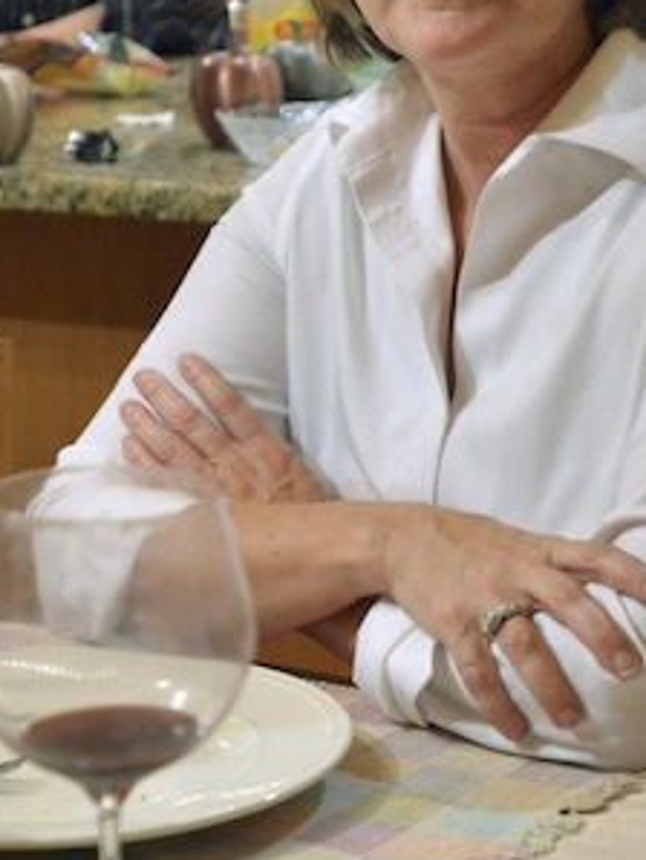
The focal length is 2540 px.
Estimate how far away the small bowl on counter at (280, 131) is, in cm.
297.3
